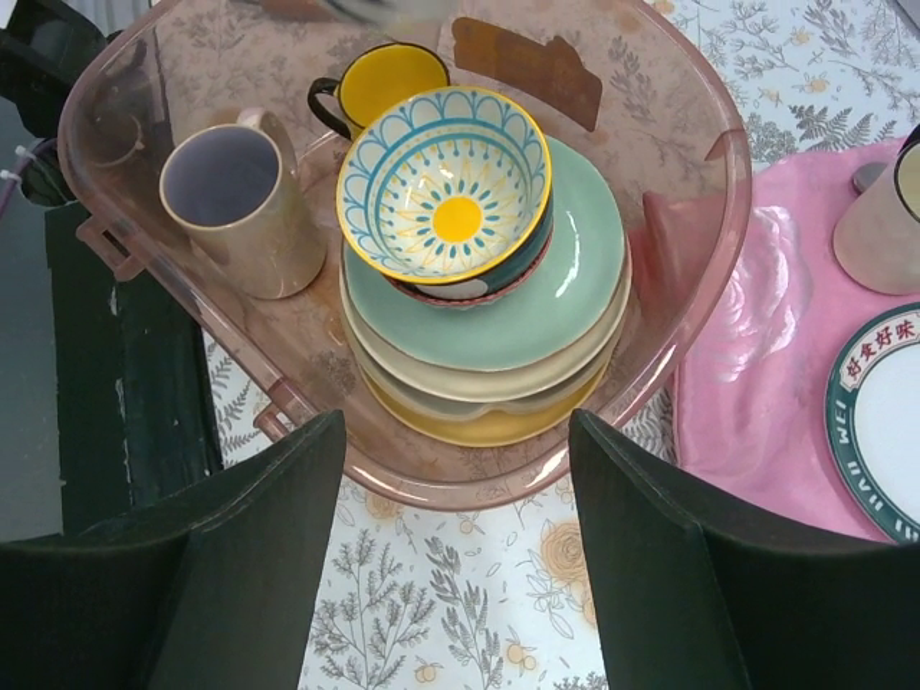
is the yellow mug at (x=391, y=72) close enough for the fingertips if they can only reach 500 mm? True or false? True
Is the gap between the gripper fingertips and the pink cloth at (x=752, y=380) at most 490 mm, measured in a straight line? True or false? True
Could you work out how the pink cloth at (x=752, y=380) must move to reach the yellow-and-blue patterned bowl at (x=446, y=183), in terms of the camera's left/right, up/down and forward/back? 222 mm left / 128 mm up / 50 mm back
